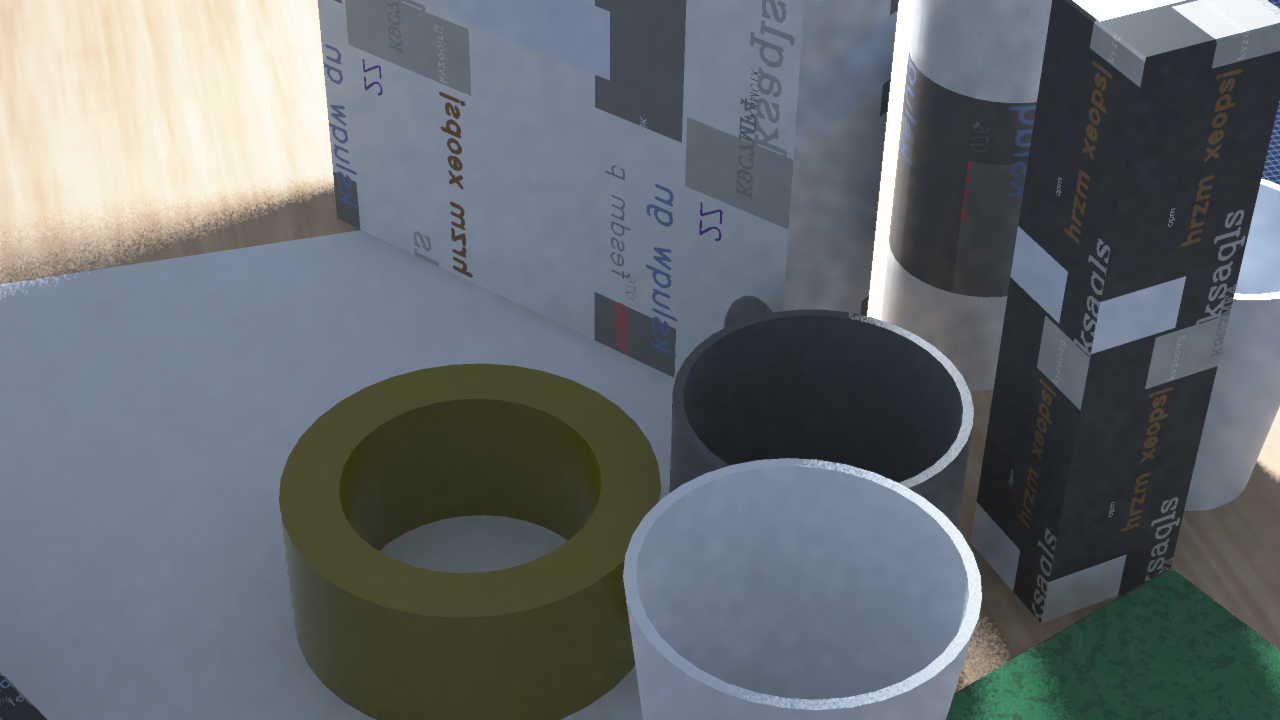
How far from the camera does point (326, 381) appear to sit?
0.730 metres

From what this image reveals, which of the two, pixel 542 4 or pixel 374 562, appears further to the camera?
pixel 542 4

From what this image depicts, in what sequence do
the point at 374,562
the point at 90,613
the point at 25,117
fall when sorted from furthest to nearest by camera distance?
the point at 25,117
the point at 90,613
the point at 374,562

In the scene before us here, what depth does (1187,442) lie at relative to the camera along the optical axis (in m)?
0.624

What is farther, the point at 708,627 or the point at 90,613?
the point at 90,613

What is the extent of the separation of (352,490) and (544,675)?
3.38 inches

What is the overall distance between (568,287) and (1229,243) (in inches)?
9.75

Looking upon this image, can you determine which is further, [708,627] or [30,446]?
[30,446]

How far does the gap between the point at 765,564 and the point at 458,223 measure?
0.261 m

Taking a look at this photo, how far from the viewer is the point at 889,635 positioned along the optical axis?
0.540m

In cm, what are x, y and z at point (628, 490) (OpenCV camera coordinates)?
(-0.3, 3.8, 61.7)

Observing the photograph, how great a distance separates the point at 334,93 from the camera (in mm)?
769

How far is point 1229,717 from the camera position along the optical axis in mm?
582

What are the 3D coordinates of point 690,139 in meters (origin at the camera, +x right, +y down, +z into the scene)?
(0.016, -0.069, 0.671)

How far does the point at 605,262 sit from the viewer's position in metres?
0.725

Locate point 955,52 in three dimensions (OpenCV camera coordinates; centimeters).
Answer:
(9.7, -9.5, 65.8)

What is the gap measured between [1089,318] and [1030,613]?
0.115 m

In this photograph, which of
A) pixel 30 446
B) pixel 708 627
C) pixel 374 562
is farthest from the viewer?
pixel 30 446

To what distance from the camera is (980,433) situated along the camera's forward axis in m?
0.715

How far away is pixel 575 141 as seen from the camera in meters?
0.704

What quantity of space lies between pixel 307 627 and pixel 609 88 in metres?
0.197

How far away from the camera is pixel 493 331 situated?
754 mm

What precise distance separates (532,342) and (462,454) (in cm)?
9.5
